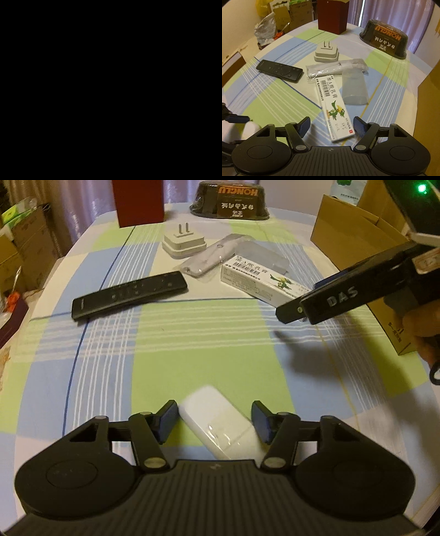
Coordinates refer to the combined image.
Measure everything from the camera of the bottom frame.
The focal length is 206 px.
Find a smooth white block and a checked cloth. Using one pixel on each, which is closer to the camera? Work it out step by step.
Smooth white block: at (220, 427), depth ≈ 14.1 cm
Checked cloth: at (193, 344), depth ≈ 20.7 cm
Compare the depths: 14.1 < 20.7
Closer to the camera: smooth white block
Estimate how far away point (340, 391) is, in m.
0.185
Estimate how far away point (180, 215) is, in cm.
41.1
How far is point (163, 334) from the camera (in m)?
0.213
